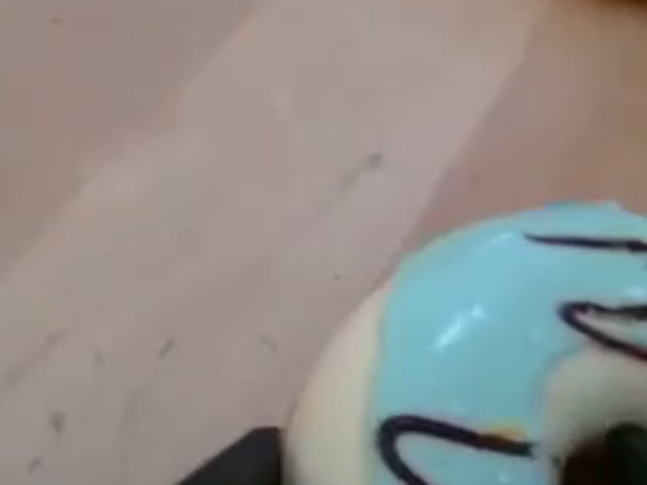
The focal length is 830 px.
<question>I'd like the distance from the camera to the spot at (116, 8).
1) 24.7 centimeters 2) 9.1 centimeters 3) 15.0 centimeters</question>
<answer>3) 15.0 centimeters</answer>
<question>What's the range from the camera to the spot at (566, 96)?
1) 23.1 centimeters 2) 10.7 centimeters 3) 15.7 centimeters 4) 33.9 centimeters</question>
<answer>3) 15.7 centimeters</answer>
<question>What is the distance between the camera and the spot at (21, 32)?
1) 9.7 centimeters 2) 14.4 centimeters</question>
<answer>2) 14.4 centimeters</answer>
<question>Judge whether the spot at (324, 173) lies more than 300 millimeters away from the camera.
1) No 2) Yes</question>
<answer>1) No</answer>
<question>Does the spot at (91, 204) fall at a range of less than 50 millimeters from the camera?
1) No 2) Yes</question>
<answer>1) No</answer>
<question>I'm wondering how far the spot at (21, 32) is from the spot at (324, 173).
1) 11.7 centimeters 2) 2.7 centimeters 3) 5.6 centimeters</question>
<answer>3) 5.6 centimeters</answer>
